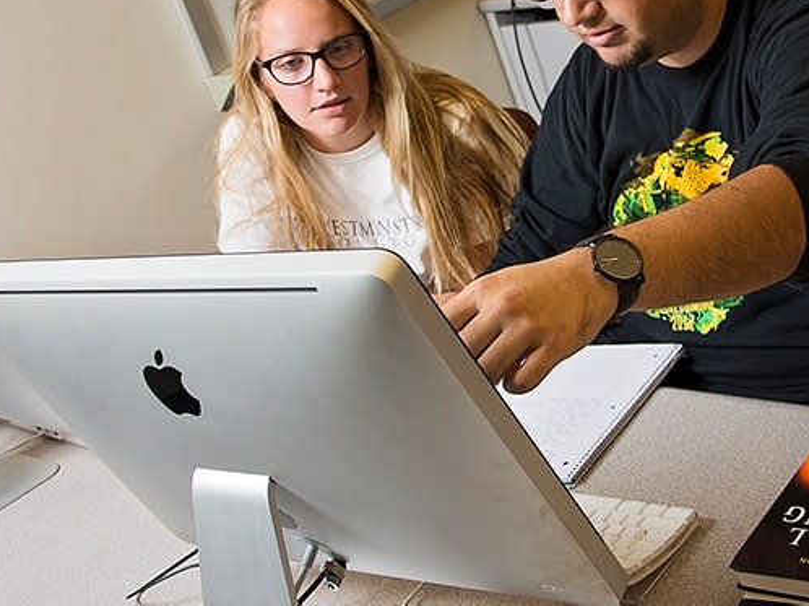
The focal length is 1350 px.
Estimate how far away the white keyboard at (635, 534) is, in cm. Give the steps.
Edge pixels: (585, 516), (699, 516)
Actual size ≈ 9.8 cm
Size in the image = 699 − 585 = 114 px
Depth = focal length × actual size / size in the image = 1350 × 9.8 / 114 = 116.1 cm
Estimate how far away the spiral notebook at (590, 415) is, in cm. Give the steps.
Edge pixels: (537, 448), (682, 347)
Actual size ≈ 19.4 cm
Size in the image = √((682 − 537)² + (448 − 347)²) = 177 px
Depth = focal length × actual size / size in the image = 1350 × 19.4 / 177 = 148.0 cm
